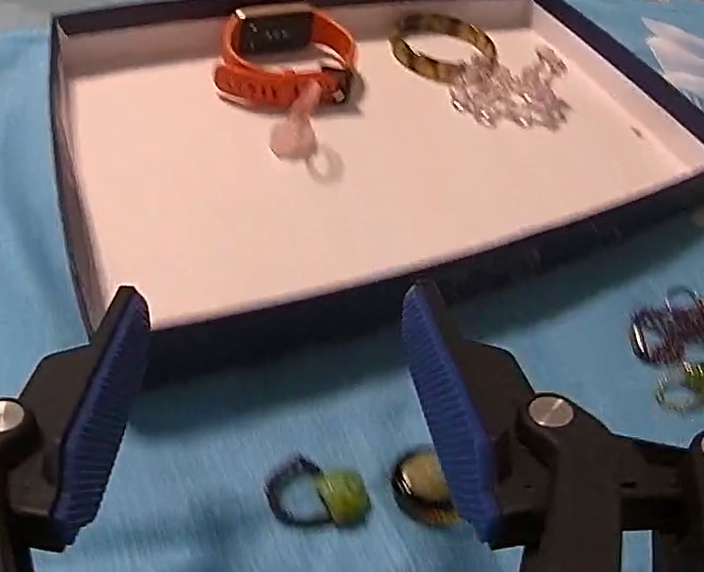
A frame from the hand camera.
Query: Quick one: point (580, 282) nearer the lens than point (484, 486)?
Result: No
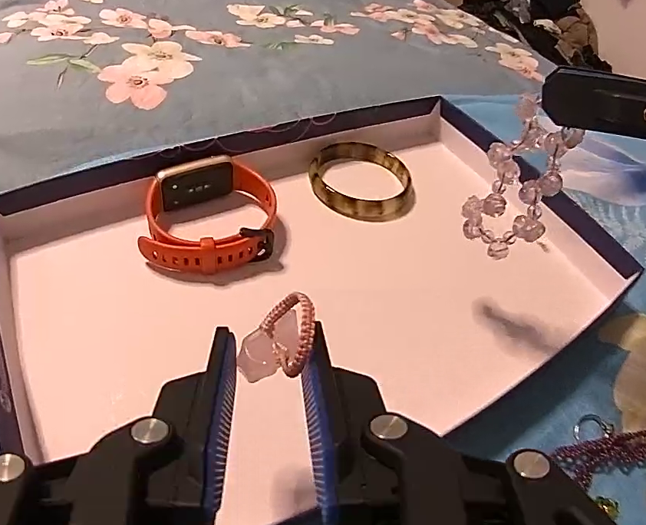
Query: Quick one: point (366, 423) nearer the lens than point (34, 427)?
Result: Yes
